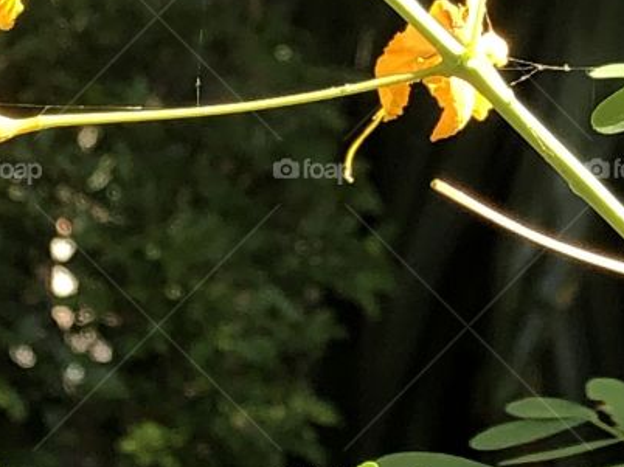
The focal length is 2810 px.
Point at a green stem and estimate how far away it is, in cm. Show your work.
Position in the image: (204, 114)
Endpoints: (5, 137), (433, 78)
Span in pixels = √((433 − 5)² + (137 − 78)²) = 432 px
Physical span ≈ 7.1 cm
Depth = focal length × physical span / span in pixels = 2810 × 7.1 / 432 = 46.2 cm
